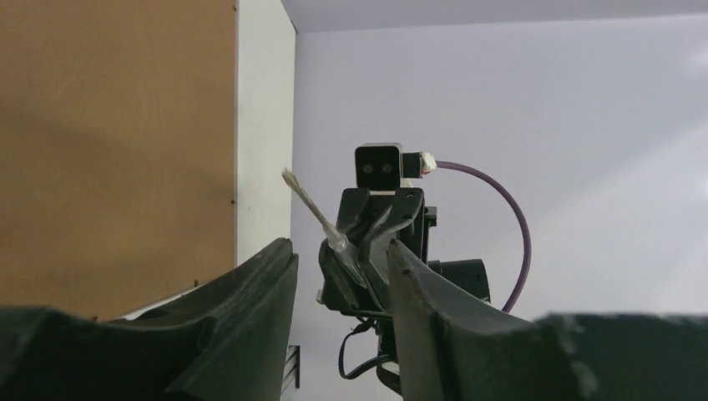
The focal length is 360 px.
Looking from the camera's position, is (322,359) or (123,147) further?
(322,359)

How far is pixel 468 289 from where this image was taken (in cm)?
31.8

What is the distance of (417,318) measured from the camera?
90 mm

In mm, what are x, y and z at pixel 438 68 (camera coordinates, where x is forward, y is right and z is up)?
(819, 197, 309)

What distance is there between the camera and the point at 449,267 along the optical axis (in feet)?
1.10

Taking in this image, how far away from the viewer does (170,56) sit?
330 mm

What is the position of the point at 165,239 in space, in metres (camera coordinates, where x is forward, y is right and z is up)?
(0.323, -0.167, -0.031)

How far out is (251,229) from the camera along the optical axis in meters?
0.56

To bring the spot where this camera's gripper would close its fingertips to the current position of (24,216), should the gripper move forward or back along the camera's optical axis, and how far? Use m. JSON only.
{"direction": "forward", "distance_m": 0.049}

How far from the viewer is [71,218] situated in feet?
0.74

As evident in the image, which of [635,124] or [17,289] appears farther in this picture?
[635,124]

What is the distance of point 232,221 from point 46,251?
246mm

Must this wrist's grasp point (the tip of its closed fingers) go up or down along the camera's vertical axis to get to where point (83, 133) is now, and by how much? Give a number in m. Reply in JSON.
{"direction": "up", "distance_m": 0.064}

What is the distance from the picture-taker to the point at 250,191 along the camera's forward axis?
1.850 ft

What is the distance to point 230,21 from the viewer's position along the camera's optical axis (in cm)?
44.9

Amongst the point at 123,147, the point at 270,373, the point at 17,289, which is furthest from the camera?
the point at 123,147

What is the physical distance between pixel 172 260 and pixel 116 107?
142 millimetres

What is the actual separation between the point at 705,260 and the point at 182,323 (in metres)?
0.97

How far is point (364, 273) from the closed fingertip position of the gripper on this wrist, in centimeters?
6.8

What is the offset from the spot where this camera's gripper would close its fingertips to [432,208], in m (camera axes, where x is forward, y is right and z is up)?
(0.157, 0.073, 0.014)

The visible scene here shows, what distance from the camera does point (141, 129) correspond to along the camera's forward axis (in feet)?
0.95

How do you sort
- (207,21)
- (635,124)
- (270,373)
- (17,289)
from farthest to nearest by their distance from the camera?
(635,124) → (207,21) → (17,289) → (270,373)

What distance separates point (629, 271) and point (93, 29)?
36.11 inches

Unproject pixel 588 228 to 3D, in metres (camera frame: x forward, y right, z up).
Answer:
(0.743, 0.490, -0.048)

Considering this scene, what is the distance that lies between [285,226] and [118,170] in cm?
47.9

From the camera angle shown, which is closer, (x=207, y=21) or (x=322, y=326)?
(x=207, y=21)

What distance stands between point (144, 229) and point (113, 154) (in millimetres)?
66
